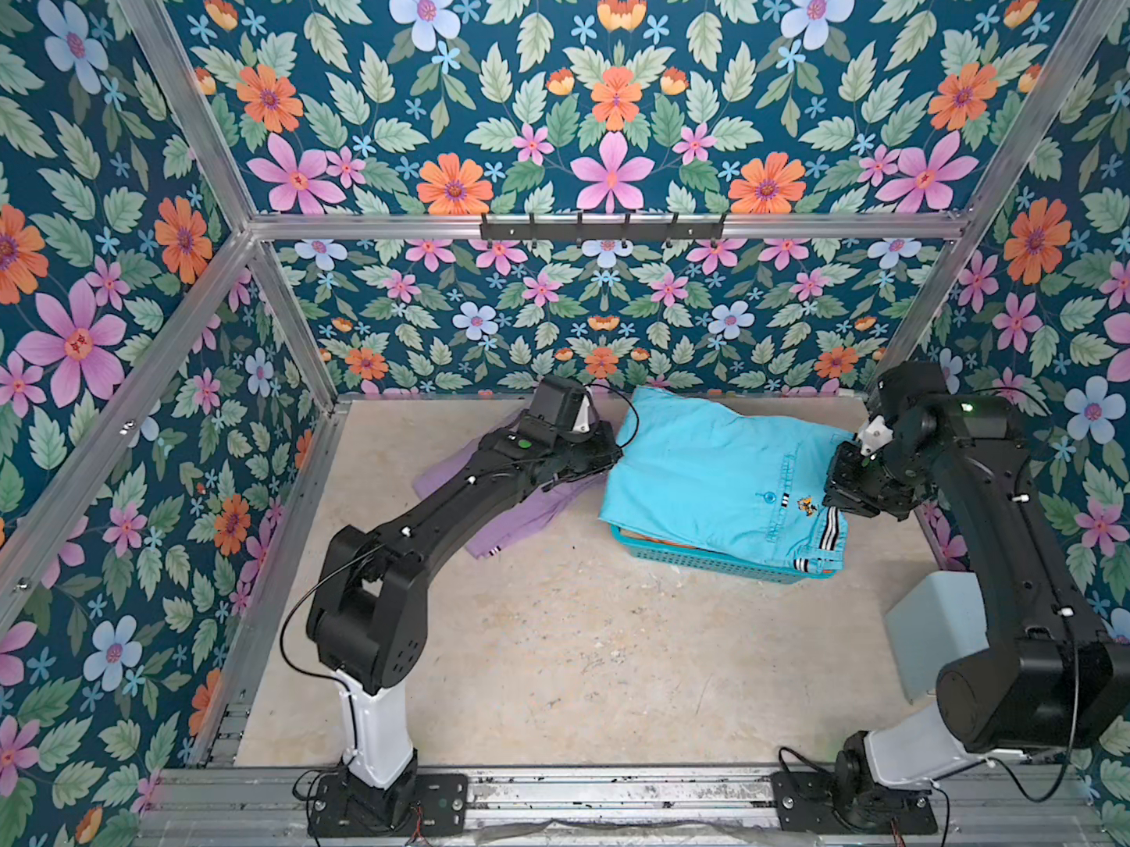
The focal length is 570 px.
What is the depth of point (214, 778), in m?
0.787
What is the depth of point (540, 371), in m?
1.223
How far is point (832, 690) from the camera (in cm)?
85.1
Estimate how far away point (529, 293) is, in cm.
107.3
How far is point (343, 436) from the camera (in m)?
1.173
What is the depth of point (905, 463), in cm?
61.5
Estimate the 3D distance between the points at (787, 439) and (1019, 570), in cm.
39.7
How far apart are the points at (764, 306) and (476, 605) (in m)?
0.766
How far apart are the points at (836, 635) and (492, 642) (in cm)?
54.8
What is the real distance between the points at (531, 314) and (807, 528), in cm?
63.9
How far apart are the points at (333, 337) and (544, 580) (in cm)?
64.9
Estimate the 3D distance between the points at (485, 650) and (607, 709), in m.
0.202
